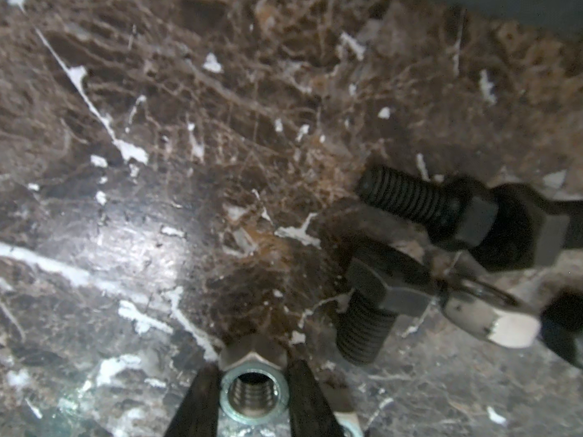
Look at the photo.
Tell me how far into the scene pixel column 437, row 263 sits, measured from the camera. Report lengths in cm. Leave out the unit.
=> 10.2
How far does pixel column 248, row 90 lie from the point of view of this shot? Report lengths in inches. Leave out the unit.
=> 3.1
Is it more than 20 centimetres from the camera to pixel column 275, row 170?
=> no
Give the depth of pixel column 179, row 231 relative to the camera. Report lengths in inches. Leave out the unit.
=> 3.4
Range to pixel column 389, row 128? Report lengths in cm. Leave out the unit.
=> 8.8
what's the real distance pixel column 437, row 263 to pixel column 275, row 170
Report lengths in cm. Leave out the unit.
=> 6.2
